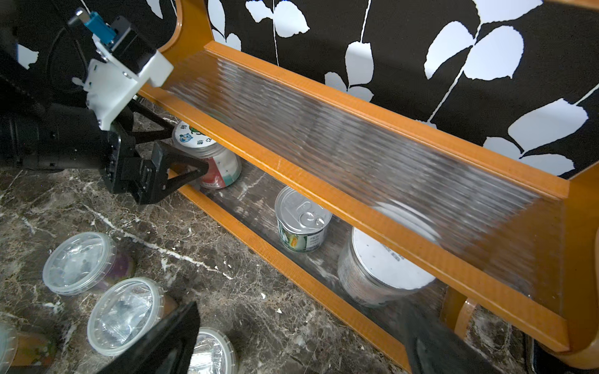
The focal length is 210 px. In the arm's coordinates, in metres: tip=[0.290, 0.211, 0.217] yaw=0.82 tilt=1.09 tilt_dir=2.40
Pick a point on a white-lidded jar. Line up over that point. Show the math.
White-lidded jar: at (385, 269)
Going straight down, the gripper lands at: (299, 340)
Offset right in the image ~ 0.078 m
Offset up in the image ~ 0.045 m
Image right, in the arm's axes = (cos(yaw), sin(yaw)) = (cos(0.82), sin(0.82)) = (0.682, 0.731)
Image up, in the arm's axes = (-sin(yaw), cos(yaw)) = (-0.731, 0.682)
Move = offset right * image right + offset up * image up = 0.078 * (0.682, 0.731) + 0.045 * (-0.731, 0.682) = (0.020, 0.088) m
New position = tip + move = (0.290, 0.211) + (0.020, 0.088) = (0.310, 0.299) m
Distance to move = sqrt(0.020**2 + 0.088**2) = 0.090 m
Lined up before moving (within 0.02 m)? 0.090 >= 0.02, so no
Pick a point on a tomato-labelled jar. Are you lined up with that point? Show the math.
Tomato-labelled jar: at (220, 172)
Going straight down, the gripper lands at: (299, 340)
Offset right in the image ~ -0.125 m
Offset up in the image ~ 0.204 m
Image right, in the arm's axes = (cos(yaw), sin(yaw)) = (cos(0.82), sin(0.82)) = (0.682, 0.731)
Image up, in the arm's axes = (-sin(yaw), cos(yaw)) = (-0.731, 0.682)
Move = offset right * image right + offset up * image up = -0.125 * (0.682, 0.731) + 0.204 * (-0.731, 0.682) = (-0.234, 0.048) m
New position = tip + move = (0.290, 0.211) + (-0.234, 0.048) = (0.056, 0.259) m
Distance to move = sqrt((-0.234)**2 + 0.048**2) = 0.239 m
Lined up (within 0.02 m)? 0.239 >= 0.02, so no
